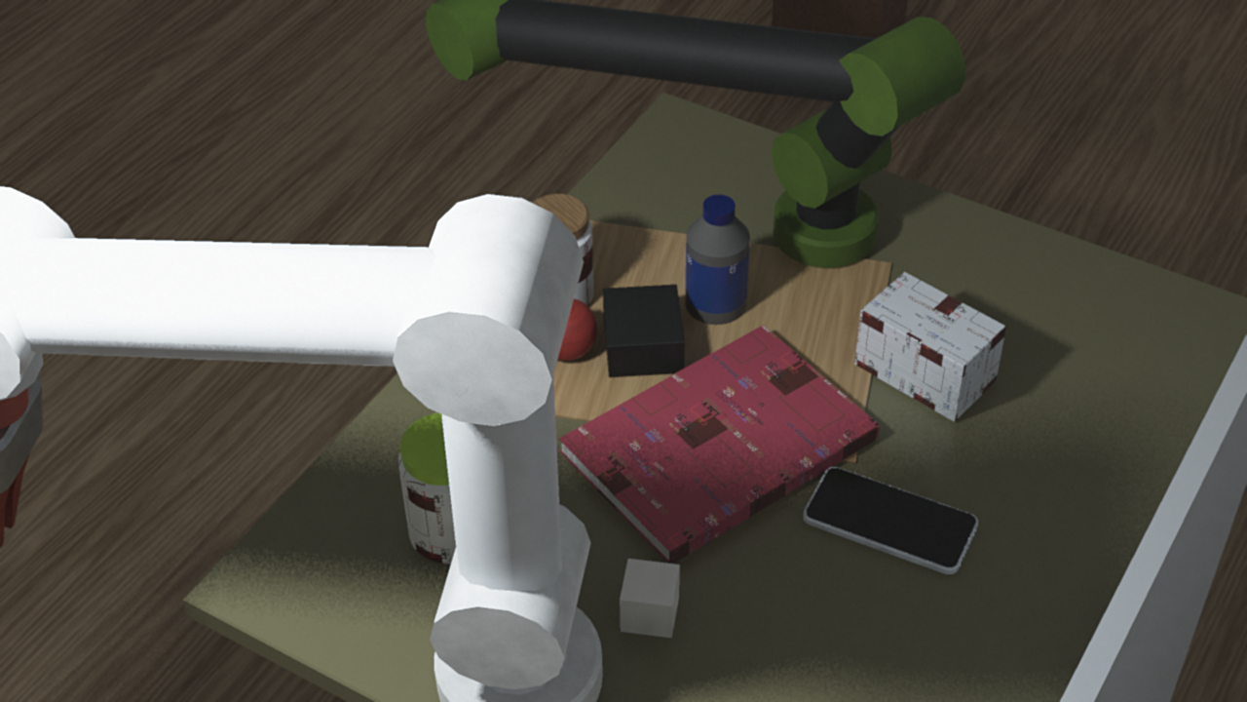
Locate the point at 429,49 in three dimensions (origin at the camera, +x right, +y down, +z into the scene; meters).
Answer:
(-0.363, -0.563, 3.419)

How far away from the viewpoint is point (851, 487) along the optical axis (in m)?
1.608

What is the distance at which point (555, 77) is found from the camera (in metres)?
3.353

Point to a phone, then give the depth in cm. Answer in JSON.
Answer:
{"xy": [891, 520], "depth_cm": 158.1}

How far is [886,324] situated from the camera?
1658mm

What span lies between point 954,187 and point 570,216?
5.066 feet

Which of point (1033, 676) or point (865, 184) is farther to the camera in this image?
point (865, 184)

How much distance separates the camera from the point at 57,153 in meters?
3.214

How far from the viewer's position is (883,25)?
3164 millimetres

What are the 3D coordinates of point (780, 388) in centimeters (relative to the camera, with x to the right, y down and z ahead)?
(14.4, 3.4, 167.7)

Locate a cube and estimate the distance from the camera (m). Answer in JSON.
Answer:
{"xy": [649, 598], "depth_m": 1.482}

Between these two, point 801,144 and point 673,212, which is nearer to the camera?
point 801,144

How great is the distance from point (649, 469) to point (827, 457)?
0.158 metres

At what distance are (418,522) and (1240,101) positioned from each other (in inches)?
88.30

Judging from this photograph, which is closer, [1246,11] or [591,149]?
[591,149]

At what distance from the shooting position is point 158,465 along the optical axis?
269.7 cm

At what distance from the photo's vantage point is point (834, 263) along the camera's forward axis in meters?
1.808

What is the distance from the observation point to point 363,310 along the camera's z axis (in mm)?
1162

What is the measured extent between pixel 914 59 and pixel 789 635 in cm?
51.0
